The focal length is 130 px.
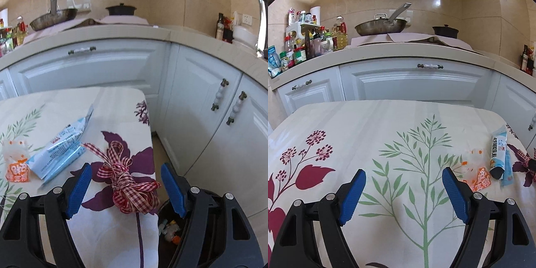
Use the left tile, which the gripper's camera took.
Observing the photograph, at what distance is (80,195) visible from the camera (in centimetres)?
8.3

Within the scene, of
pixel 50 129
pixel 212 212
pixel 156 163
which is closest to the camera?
pixel 212 212

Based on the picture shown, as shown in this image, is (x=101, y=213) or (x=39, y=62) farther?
(x=39, y=62)

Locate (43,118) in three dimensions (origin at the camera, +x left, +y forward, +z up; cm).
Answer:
(18.9, 21.5, 3.2)

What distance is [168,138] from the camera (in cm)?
77.1

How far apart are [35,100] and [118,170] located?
0.322m

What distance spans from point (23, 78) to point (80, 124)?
0.559 m

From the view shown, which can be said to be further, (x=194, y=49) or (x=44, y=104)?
(x=194, y=49)

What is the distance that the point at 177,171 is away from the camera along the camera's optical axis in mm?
721

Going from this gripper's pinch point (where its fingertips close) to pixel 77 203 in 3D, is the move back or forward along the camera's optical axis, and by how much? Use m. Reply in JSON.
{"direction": "back", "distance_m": 0.053}

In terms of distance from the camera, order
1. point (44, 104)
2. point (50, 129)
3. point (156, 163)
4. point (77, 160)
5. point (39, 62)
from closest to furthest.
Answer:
1. point (77, 160)
2. point (50, 129)
3. point (44, 104)
4. point (39, 62)
5. point (156, 163)

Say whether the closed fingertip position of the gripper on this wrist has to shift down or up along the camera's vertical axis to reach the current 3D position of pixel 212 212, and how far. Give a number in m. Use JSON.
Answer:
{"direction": "down", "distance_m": 0.018}

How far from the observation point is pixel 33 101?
0.266 m

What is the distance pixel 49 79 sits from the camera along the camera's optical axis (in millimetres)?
451

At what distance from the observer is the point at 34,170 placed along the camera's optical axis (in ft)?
0.372

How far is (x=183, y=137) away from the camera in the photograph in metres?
0.611

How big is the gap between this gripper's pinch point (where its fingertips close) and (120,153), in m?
0.039

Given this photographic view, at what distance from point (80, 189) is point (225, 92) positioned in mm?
437

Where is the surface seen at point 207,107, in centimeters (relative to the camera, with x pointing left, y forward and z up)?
(-27.6, 41.0, 9.8)

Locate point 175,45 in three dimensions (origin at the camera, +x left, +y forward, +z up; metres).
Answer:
(-0.204, 0.474, 0.415)

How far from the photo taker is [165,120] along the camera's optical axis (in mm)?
773

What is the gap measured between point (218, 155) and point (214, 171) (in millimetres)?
74

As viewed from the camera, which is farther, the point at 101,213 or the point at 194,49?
the point at 194,49

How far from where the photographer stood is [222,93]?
322mm

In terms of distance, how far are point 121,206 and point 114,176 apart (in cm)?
3.2

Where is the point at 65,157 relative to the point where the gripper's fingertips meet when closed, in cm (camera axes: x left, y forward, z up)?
(7.9, 1.2, 0.5)

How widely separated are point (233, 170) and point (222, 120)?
0.569 ft
